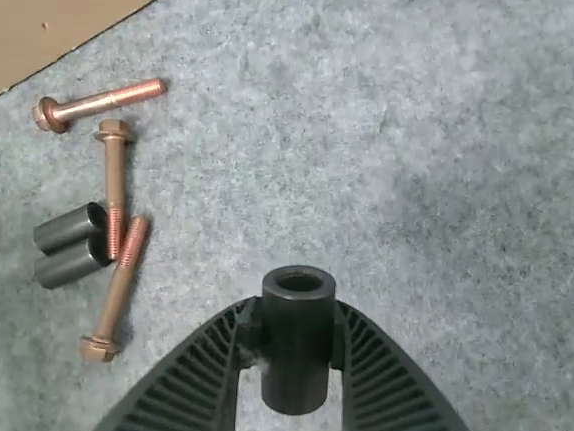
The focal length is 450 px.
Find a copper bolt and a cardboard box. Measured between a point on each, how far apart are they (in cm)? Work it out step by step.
Copper bolt: at (51, 115), depth ≈ 25.2 cm
Cardboard box: at (36, 30), depth ≈ 24.9 cm
Difference in the image plane ≈ 4.7 cm
Depth difference = 25.2 − 24.9 = 0.3 cm
Distance = √(difference in the image plane² + depth difference²) = √(4.7² + 0.3²) = 4.7 cm
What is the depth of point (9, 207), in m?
0.26
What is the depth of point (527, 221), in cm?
20.6
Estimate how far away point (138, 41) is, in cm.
26.5
